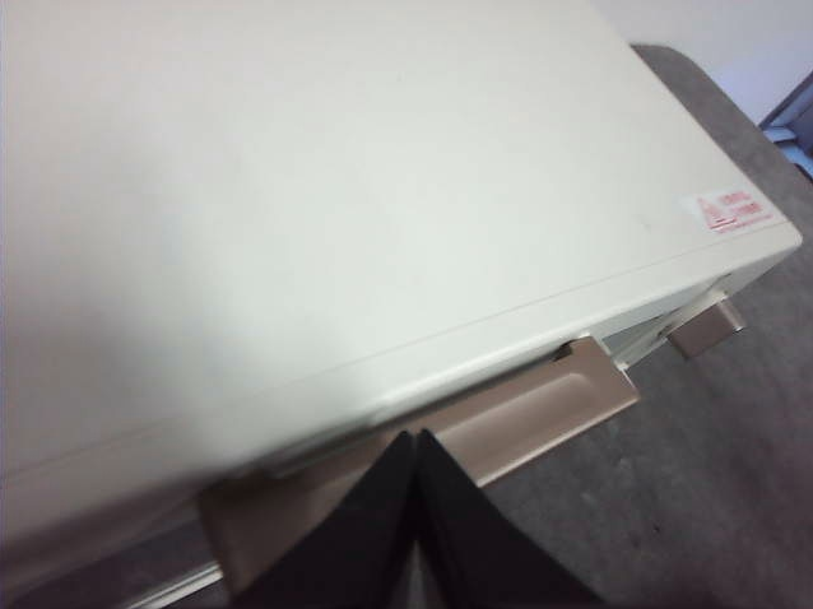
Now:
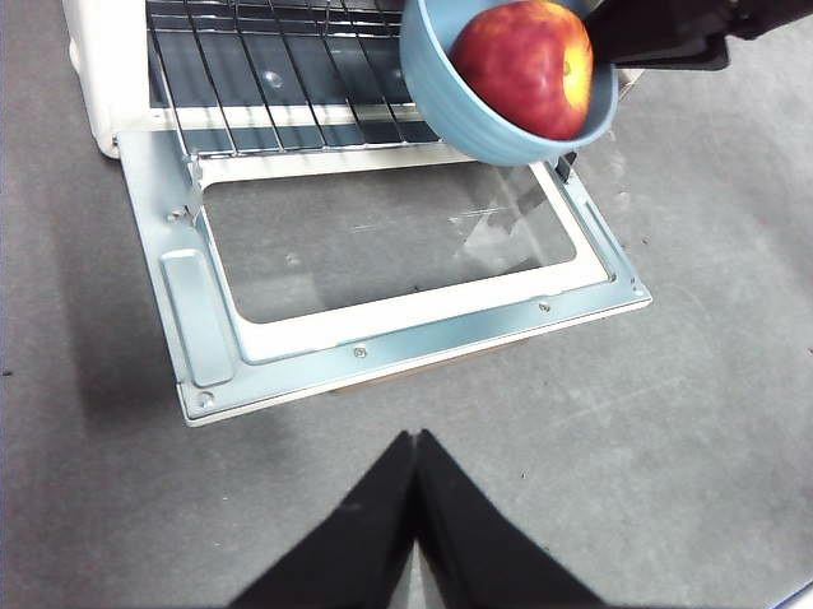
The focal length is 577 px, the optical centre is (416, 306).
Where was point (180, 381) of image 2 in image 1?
out of view
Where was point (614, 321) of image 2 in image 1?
out of view
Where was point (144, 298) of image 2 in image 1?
out of view
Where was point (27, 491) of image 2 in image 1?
out of view
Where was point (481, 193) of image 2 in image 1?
hidden
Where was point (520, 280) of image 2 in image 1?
out of view
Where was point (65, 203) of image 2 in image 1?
out of view
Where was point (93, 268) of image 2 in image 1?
out of view
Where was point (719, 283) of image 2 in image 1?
[741, 562]
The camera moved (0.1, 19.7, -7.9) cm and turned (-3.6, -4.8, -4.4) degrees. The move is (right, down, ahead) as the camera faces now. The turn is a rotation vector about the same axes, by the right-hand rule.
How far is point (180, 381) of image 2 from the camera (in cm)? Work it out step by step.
Match in image 1: out of view, so can't triangulate
Depth by eye ~ 25.5 cm
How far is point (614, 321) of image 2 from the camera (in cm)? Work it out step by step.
Match in image 1: out of view, so can't triangulate
Depth by eye ~ 42.7 cm
